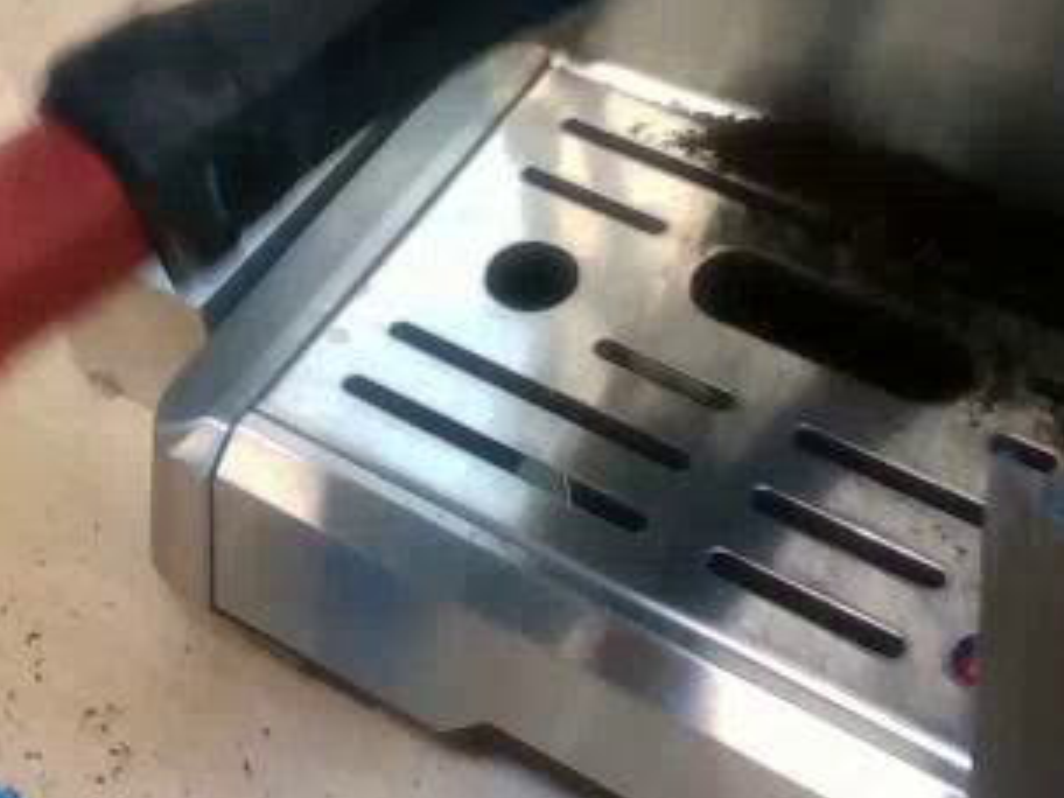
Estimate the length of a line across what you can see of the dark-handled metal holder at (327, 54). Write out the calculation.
True size ≈ 2.7 cm
Edge pixels: (188, 1), (310, 176)
Size in the image = √((310 − 188)² + (176 − 1)²) = 213 px
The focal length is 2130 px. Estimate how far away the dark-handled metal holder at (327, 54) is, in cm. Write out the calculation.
Depth = focal length × true size ÷ size in the image = 2130 × 2.7 ÷ 213 = 27.0 cm
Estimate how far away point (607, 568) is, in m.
0.377
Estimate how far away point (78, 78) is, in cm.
26.3
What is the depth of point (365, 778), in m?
0.418
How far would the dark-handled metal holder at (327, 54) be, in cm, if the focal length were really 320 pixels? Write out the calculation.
Depth = focal length × true size ÷ size in the image = 320 × 2.7 ÷ 213 = 4.1 cm
